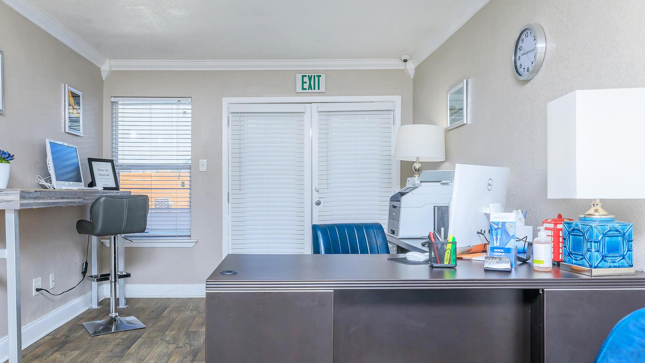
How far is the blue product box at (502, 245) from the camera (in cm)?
175.4
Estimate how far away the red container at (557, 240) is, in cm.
179.6
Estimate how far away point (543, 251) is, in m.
1.687
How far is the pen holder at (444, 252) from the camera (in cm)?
177.1
